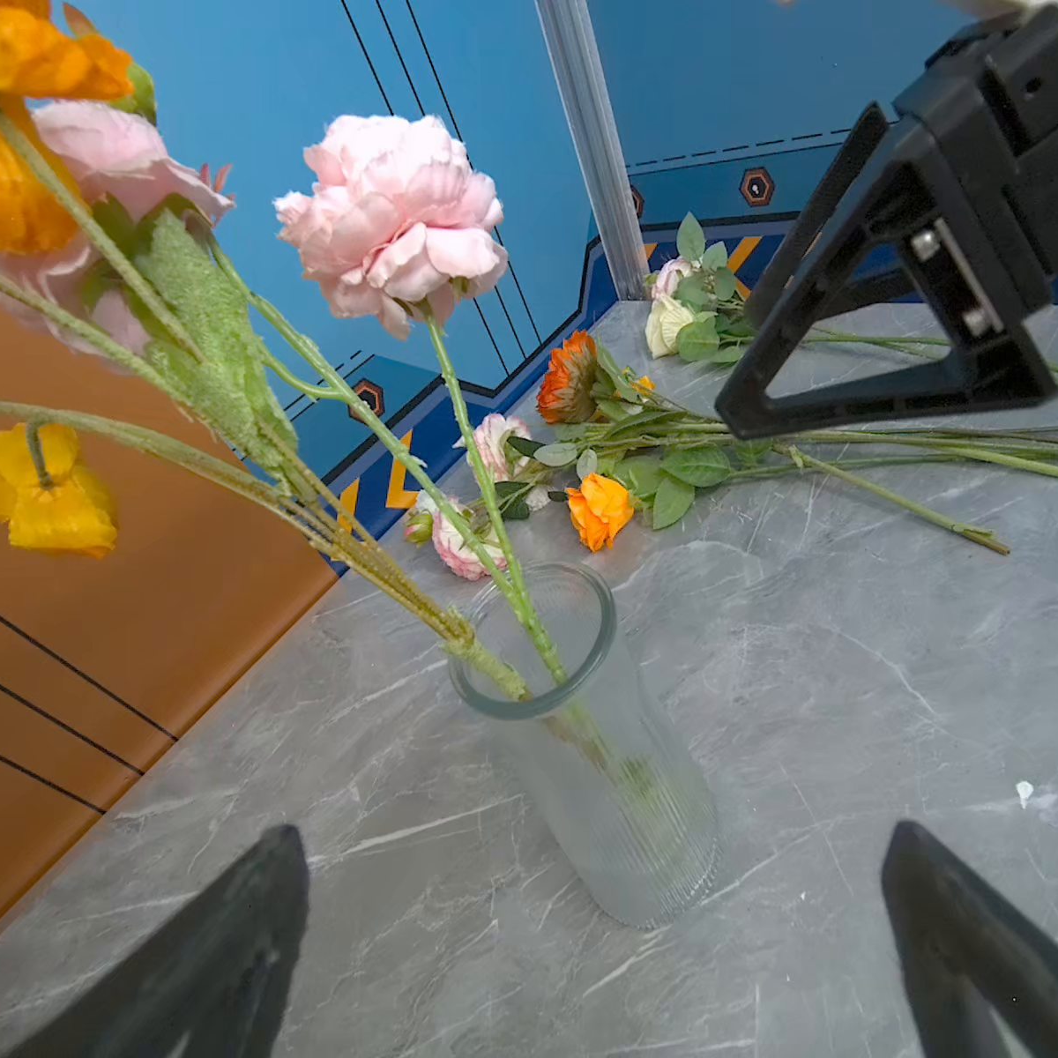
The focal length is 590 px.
A gripper closing on the big pink bloom at (394, 219) needs an opening of about 6.7 cm.
